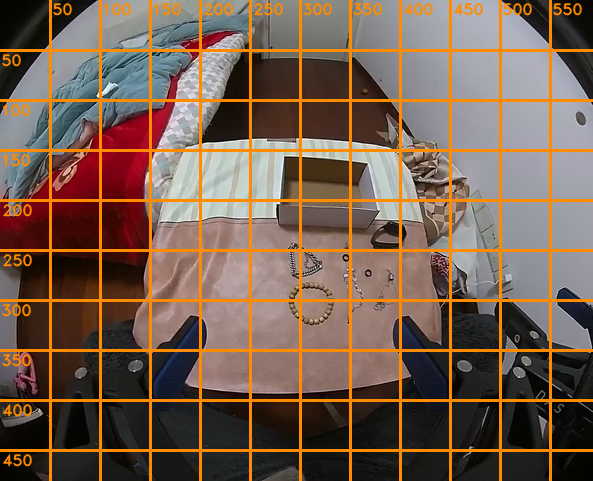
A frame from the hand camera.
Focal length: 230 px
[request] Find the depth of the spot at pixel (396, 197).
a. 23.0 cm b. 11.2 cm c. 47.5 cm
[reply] c.
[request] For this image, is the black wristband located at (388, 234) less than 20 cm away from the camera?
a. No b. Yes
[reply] a.
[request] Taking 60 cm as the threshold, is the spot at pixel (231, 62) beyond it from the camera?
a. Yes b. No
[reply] a.
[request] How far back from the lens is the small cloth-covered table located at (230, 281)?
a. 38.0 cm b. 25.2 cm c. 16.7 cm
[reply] a.
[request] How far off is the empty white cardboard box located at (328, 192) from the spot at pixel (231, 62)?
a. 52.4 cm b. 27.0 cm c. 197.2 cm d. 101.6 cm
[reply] d.
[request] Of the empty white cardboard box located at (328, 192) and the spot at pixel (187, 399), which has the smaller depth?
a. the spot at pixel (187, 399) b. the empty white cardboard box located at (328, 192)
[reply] a.
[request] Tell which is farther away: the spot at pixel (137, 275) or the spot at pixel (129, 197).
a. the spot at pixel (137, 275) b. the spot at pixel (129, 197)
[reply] a.
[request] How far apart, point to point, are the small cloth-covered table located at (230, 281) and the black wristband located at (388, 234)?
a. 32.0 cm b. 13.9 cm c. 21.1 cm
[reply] a.
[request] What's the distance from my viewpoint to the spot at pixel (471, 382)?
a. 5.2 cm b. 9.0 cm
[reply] a.
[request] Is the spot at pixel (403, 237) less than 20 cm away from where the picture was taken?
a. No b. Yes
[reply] a.
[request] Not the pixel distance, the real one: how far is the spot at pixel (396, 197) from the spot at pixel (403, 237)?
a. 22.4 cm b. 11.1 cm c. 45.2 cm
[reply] b.
